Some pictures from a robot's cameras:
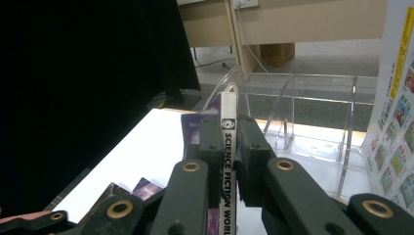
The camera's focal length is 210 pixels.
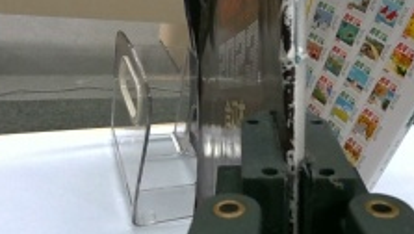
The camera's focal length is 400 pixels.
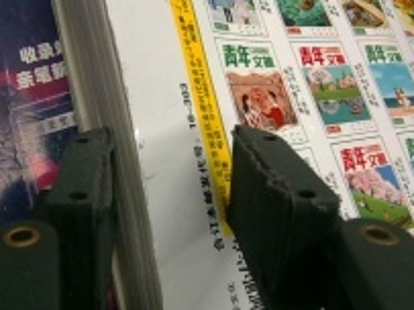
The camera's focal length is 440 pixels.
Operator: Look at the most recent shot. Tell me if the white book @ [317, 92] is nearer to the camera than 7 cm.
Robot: No
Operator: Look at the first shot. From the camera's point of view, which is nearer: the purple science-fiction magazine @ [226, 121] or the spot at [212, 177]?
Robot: spot at [212, 177]
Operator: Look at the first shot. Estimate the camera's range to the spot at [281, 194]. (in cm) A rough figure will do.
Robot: 6
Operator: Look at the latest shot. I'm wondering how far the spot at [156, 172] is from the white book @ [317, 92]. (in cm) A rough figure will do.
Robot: 8
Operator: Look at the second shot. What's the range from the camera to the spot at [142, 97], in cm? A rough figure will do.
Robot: 35
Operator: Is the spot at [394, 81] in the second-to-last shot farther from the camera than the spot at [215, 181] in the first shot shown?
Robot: Yes
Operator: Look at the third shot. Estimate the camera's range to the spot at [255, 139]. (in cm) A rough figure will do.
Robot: 9
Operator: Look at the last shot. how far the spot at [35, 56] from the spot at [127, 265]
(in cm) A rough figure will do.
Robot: 6
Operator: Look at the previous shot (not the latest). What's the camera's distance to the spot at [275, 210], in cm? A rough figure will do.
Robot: 8
